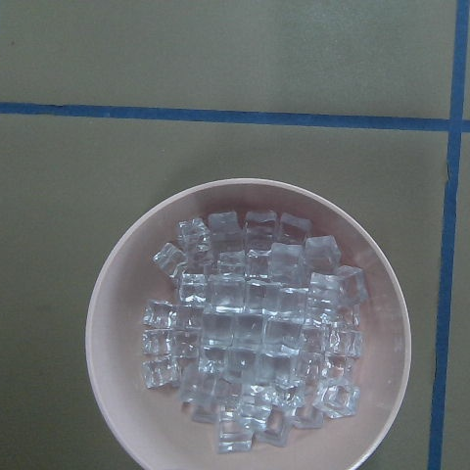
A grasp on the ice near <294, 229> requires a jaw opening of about 2.3 cm.
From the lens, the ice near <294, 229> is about 33.2 cm away.
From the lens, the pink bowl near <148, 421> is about 31.5 cm away.
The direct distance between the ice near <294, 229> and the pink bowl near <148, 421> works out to 16.9 cm.
